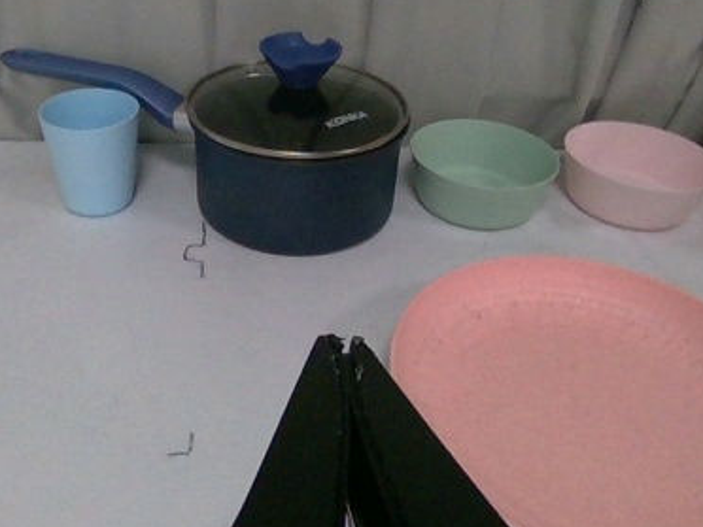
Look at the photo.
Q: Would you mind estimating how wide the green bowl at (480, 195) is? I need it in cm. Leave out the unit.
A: 11.2
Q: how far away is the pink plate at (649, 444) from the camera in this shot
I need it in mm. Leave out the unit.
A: 405
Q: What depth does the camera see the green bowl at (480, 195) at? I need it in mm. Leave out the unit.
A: 572
